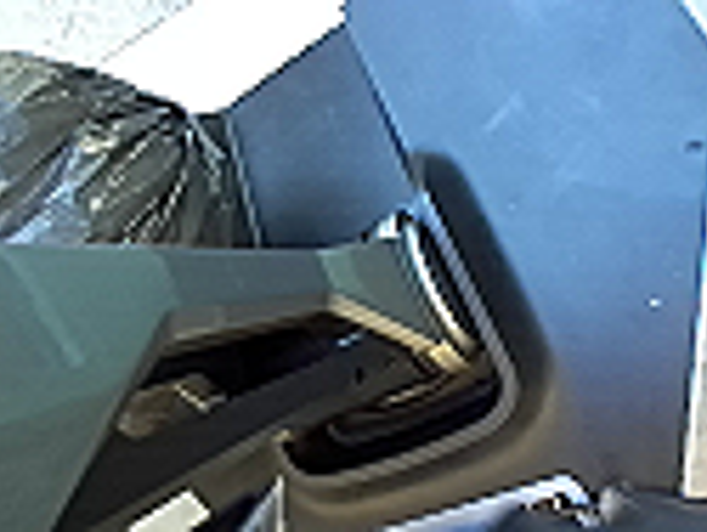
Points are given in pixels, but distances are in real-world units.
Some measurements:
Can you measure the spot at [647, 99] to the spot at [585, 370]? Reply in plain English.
About 8.1 in, straight-line.

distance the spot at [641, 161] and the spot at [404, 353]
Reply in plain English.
About 8.9 in, straight-line.

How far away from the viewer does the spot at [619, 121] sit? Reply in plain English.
Maybe 14.8 in.

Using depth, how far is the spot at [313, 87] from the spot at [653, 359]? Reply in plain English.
16.2 in

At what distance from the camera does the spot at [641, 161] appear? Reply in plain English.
It's 14.4 in away.

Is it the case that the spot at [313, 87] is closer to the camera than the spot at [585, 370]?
no

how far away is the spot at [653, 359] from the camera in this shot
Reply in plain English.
13.4 in, roughly.

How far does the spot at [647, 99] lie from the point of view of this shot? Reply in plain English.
I'd estimate 14.6 in.

